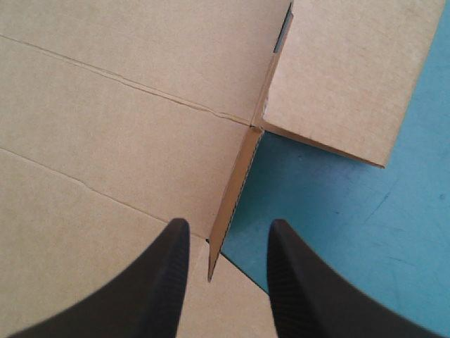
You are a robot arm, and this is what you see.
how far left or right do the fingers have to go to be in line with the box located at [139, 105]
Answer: It's 0.074 meters to the left.
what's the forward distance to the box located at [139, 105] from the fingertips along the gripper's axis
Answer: I'd say 0.190 meters.
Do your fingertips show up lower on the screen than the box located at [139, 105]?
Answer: Yes.
